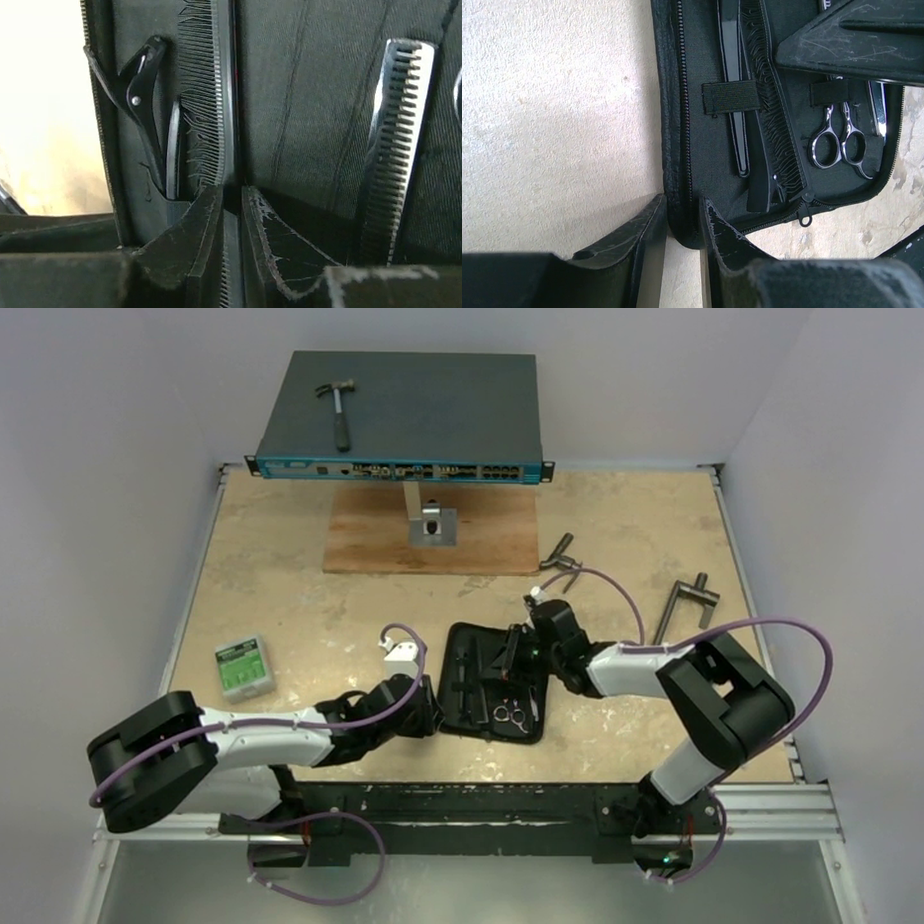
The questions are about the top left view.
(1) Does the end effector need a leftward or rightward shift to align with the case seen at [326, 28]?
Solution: My answer: right.
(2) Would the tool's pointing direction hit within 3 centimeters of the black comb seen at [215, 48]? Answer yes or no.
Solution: No
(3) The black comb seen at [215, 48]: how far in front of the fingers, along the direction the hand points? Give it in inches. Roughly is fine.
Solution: Still 1 inch.
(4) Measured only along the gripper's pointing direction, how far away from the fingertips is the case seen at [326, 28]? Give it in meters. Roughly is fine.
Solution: That'd be 0.01 meters.
